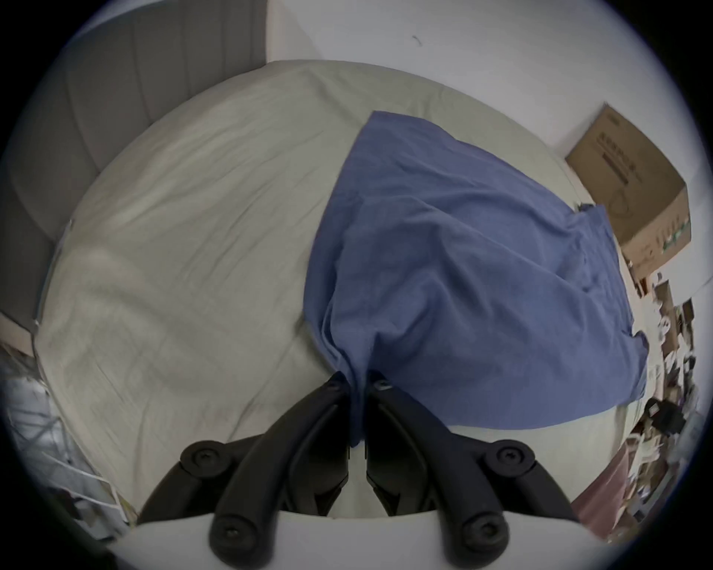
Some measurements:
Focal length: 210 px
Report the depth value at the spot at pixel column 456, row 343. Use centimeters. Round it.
The spot at pixel column 456, row 343 is at a depth of 14 centimeters.
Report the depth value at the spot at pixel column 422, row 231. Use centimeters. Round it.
The spot at pixel column 422, row 231 is at a depth of 16 centimeters.
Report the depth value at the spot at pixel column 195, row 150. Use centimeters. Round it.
The spot at pixel column 195, row 150 is at a depth of 16 centimeters.
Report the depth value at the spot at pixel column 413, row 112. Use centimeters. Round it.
The spot at pixel column 413, row 112 is at a depth of 25 centimeters.
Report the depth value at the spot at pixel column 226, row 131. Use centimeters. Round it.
The spot at pixel column 226, row 131 is at a depth of 18 centimeters.
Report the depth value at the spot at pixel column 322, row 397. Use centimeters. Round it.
The spot at pixel column 322, row 397 is at a depth of 8 centimeters.
